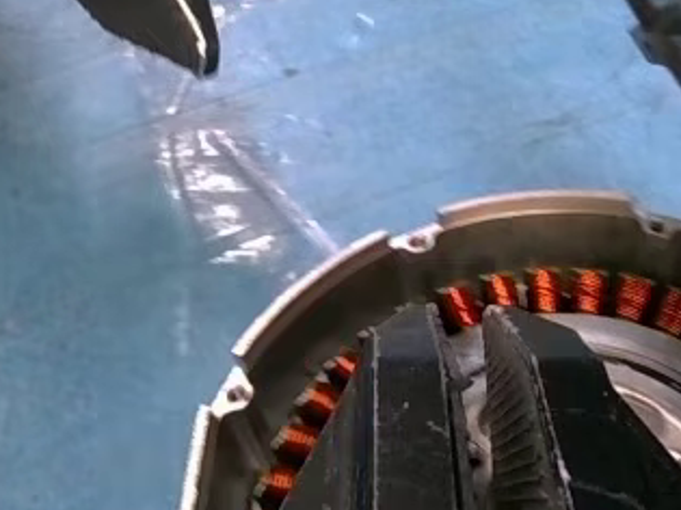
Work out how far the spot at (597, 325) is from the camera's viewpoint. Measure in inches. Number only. 4
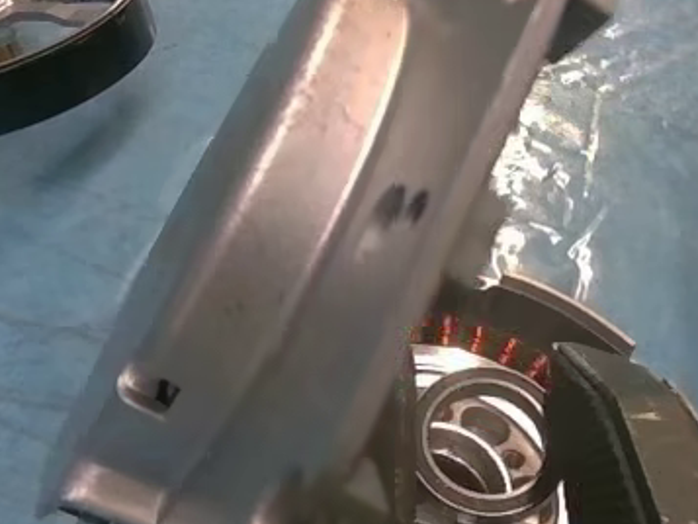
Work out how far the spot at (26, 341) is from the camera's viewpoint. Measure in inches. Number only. 6
